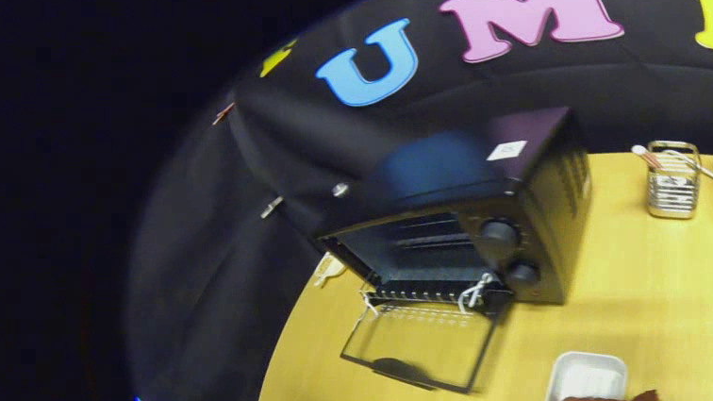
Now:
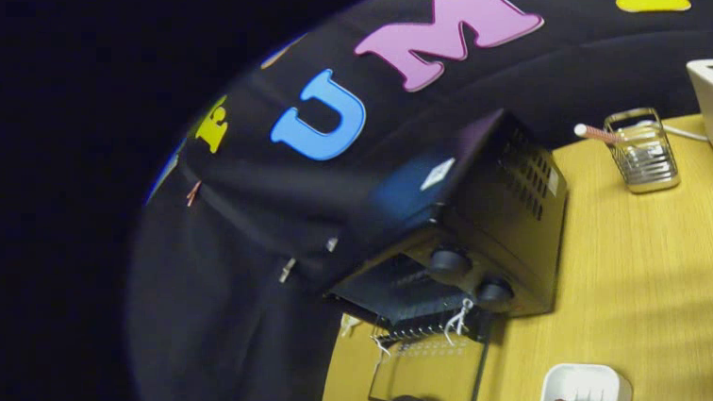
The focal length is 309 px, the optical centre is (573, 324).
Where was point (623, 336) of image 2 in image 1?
[626, 338]
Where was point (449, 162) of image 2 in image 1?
[520, 143]
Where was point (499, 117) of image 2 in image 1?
[565, 113]
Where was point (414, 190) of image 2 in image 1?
[477, 159]
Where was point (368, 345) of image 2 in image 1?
[350, 300]
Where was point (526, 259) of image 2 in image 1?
[559, 252]
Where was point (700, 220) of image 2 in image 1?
[708, 253]
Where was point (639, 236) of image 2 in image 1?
[653, 255]
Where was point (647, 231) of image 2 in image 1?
[660, 252]
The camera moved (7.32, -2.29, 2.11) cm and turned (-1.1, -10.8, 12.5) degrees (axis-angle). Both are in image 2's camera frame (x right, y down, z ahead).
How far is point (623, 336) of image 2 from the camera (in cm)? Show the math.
Match in image 1: (626, 338)
Lens distortion: small
With the camera's turn undone = (626, 338) rotated by (1.1, 10.8, -12.5) degrees = (689, 314)
Disparity in x = 689 - 623 = 66 px
Pixels from centre = 689 - 573 = 116 px
Depth = (focal length * move right - pixels from centre * move ahead) / disparity = (309 * 7.32 - 116 * 2.11) / 66 = (2261.88 - 244.76) / 66 = 2017.12 / 66 = 30.6 cm
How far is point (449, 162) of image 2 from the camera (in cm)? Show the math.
Match in image 1: (520, 143)
Lens distortion: too large to triangulate
Depth by eye ≈ 25.8 cm
